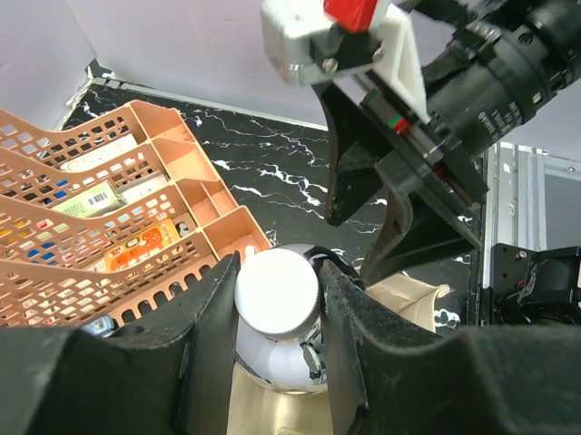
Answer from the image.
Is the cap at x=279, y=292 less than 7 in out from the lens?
Yes
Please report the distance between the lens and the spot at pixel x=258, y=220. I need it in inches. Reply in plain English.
The distance from the camera to the spot at pixel x=258, y=220 is 21.4 in.
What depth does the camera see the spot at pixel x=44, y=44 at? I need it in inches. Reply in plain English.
The range from the camera to the spot at pixel x=44, y=44 is 22.8 in.
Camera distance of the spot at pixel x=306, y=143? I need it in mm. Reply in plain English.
The camera is separated from the spot at pixel x=306, y=143 by 604 mm.
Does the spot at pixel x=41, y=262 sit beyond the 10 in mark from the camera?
Yes
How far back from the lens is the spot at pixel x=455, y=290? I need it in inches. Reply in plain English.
In camera coordinates, the spot at pixel x=455, y=290 has a depth of 19.6 in.
